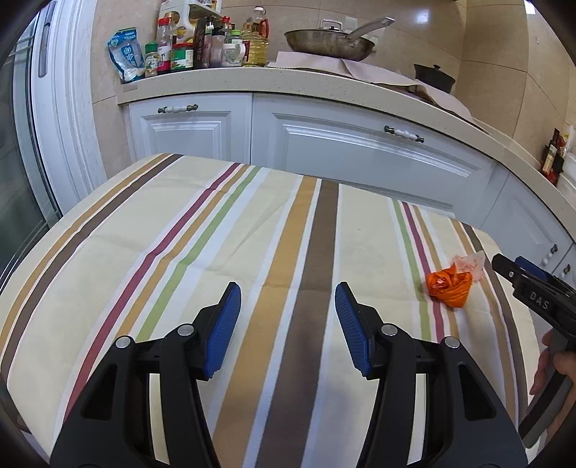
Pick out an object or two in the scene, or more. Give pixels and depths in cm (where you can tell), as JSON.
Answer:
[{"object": "orange wrapper", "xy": [450, 286], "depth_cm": 18.3}, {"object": "clear bag", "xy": [469, 262]}]

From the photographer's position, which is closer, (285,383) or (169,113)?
(285,383)

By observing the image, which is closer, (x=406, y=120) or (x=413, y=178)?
(x=406, y=120)

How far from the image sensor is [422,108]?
41.4cm

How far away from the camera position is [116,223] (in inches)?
9.19

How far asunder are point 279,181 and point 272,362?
0.267m

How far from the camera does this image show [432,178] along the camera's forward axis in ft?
1.810

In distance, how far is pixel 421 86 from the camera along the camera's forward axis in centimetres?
42.1

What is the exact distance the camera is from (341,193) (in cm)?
34.3

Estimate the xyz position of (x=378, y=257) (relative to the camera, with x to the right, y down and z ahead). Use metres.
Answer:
(0.103, 0.029, 0.241)

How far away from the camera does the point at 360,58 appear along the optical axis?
54.1cm

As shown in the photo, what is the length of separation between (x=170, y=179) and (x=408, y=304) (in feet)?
1.251

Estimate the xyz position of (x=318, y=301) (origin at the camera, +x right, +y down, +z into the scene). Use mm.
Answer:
(26, 61, 191)

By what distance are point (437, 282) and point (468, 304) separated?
75mm

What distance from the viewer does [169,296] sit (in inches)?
6.88

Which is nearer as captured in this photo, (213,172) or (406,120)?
(213,172)

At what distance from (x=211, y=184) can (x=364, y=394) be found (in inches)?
12.92

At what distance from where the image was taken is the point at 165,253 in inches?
8.30
